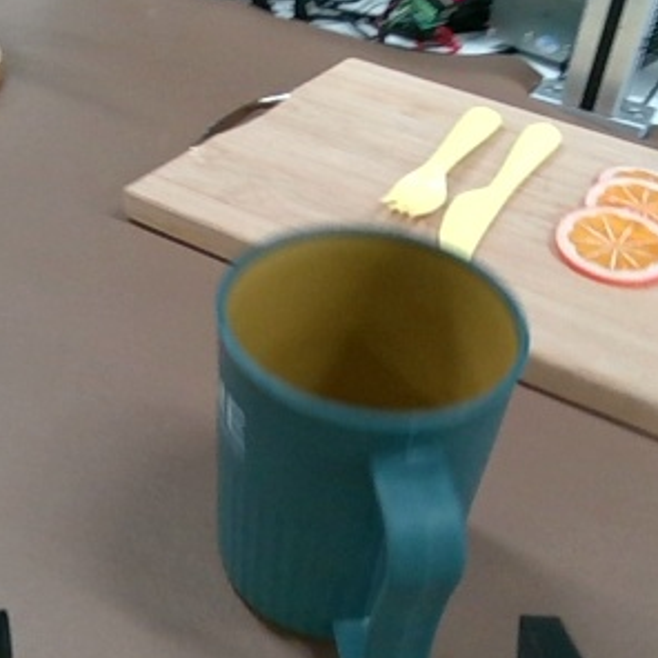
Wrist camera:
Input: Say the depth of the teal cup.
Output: 26.9 centimeters
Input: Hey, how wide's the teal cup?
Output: 6.8 centimeters
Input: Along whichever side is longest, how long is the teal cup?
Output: 11.8 centimeters
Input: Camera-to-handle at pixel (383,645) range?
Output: 20.6 centimeters
